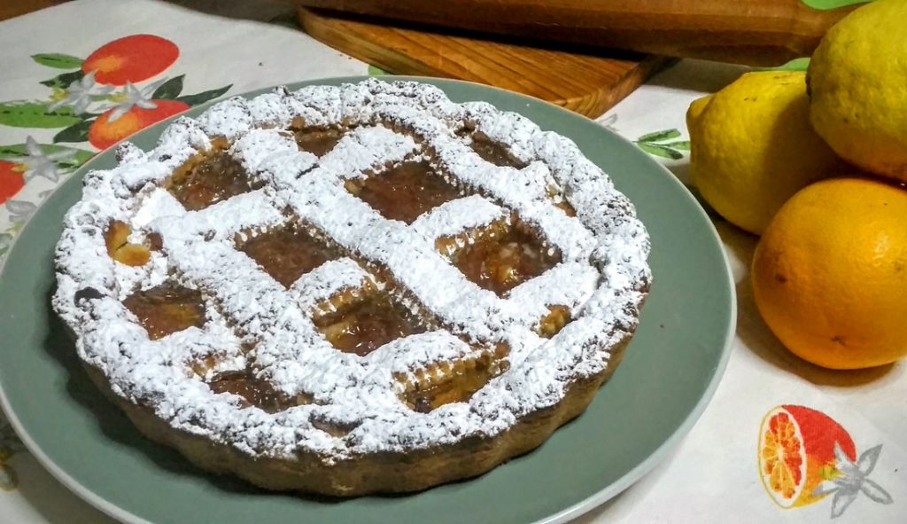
whats closer to the camera the yellow lemon at (755, 147) or the wooden cutting board at (489, 62) The yellow lemon
distance camera the spot at pixel (867, 199)
Use centimeters. Roughly is fine. 48 centimetres
The jam tart at (352, 288): less than 20 centimetres from camera? Write 1 for yes and 0 for no. 0
How far does the spot at pixel (511, 329) lie from the point of view of this shot? Use centimeters. Roughly is fine. 47 centimetres
Find the depth of the spot at pixel (779, 301). Use centimeters. Roughly is fine. 49 centimetres
Check whether the distance from the camera to the spot at pixel (345, 290) exceeds 80 centimetres. Write 1 for yes and 0 for no. 0
